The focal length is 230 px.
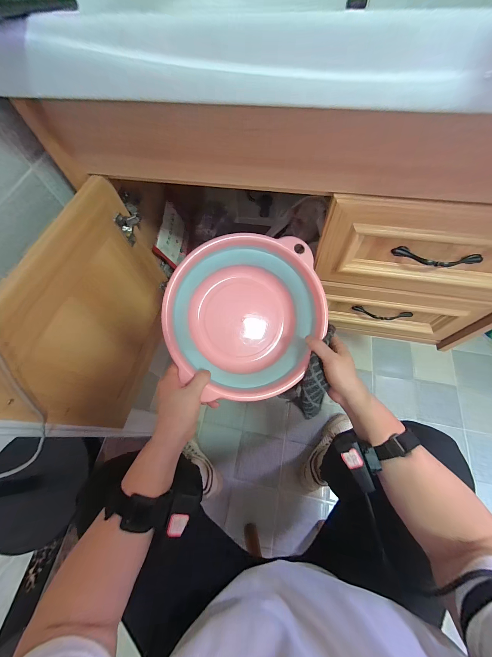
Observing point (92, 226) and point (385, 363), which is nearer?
point (92, 226)

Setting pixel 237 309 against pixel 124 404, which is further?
pixel 124 404

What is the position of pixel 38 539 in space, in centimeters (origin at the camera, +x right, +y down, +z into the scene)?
(-63.3, 64.1, 71.4)

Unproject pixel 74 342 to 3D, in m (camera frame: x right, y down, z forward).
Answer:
(-0.276, 0.023, 0.378)

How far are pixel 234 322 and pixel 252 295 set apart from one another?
66 mm

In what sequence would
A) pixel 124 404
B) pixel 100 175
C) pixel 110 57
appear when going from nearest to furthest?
1. pixel 110 57
2. pixel 100 175
3. pixel 124 404

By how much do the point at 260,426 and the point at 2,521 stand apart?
83.0 cm

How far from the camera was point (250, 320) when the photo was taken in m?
0.48

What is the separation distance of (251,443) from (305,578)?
1.791ft

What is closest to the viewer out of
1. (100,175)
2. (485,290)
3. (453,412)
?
(100,175)

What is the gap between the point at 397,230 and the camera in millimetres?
336

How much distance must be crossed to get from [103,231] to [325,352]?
1.344ft

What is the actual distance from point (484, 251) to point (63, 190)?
0.66 metres

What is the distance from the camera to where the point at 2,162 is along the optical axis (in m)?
0.29

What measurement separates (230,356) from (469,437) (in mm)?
944

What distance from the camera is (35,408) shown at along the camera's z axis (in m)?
0.33

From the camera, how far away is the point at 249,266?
0.45 metres

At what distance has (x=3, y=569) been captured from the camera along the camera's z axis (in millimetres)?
678

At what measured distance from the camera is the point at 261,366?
491mm

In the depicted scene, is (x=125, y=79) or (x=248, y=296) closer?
(x=125, y=79)

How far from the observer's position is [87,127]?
0.31 metres

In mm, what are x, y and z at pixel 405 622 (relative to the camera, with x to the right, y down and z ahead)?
(162, 300, 239)

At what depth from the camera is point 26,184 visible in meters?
0.32
